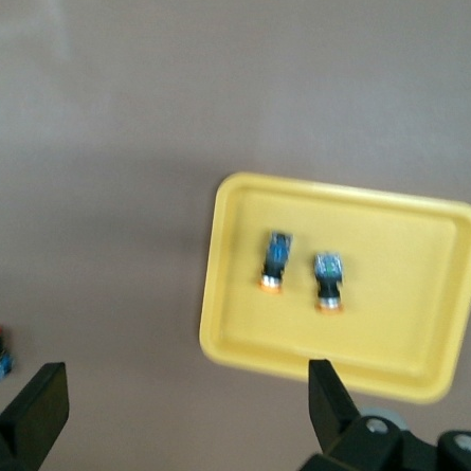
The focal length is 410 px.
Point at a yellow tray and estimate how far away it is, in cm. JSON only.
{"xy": [411, 251], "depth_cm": 52.9}
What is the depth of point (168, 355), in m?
0.614
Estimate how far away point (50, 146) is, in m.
0.595
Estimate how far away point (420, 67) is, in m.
0.490
